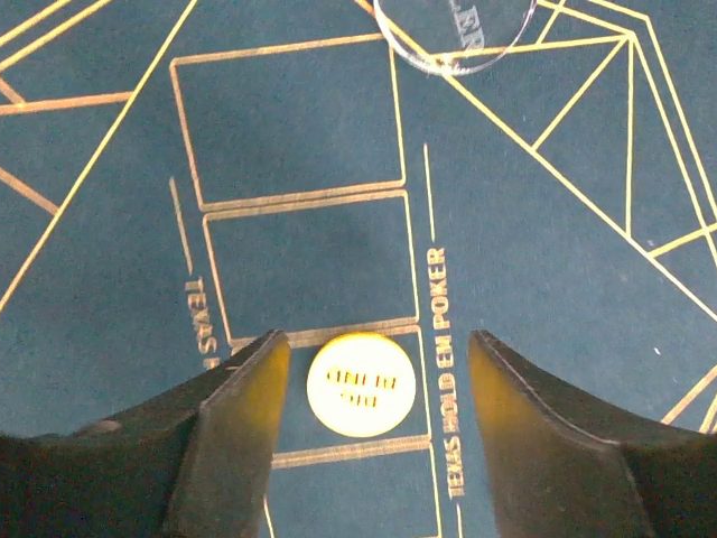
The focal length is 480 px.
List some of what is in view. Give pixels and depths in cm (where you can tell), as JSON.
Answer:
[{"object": "yellow disc", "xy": [362, 385], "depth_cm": 22.5}, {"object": "navy mat", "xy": [292, 112], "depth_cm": 20.1}, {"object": "clear disc", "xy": [454, 34]}]

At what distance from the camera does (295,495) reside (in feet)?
0.811

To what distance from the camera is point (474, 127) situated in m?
0.201

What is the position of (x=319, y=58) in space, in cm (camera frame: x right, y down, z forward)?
(-1.5, -8.5, 19.6)

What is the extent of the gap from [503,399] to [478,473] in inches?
6.49

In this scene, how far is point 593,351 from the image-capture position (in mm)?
225

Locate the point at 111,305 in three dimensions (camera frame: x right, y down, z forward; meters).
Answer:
(-0.111, 0.016, 0.223)

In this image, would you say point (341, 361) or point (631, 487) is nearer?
point (631, 487)

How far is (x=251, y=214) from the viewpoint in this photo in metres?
0.212

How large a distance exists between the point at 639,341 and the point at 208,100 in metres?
0.223

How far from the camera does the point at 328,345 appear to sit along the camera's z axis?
22.2 cm

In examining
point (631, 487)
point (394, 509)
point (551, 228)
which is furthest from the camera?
point (394, 509)

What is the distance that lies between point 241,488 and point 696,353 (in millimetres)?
227

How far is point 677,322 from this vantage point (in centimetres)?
22.1

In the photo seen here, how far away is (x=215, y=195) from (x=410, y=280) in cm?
9.3

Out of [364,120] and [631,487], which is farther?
[364,120]

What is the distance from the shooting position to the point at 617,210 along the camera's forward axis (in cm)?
20.8

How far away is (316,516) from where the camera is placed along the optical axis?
0.821 ft
